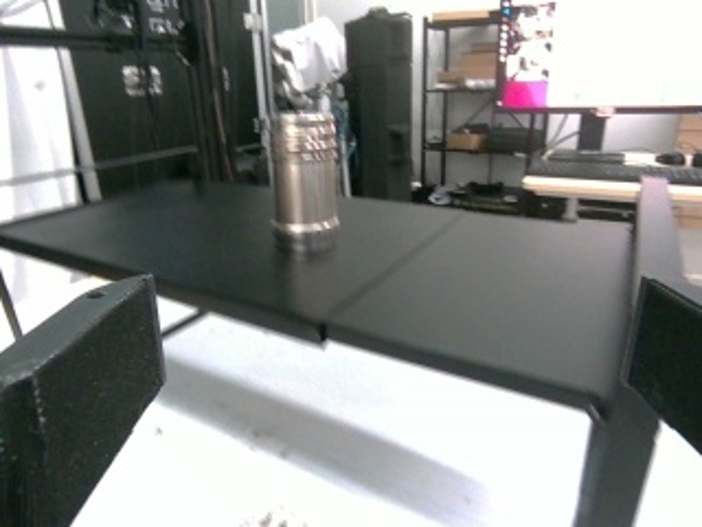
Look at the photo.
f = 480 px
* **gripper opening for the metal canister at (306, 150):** 3.6 centimeters.
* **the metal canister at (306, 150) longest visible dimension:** 8.0 centimeters.
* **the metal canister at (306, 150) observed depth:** 26.8 centimeters.
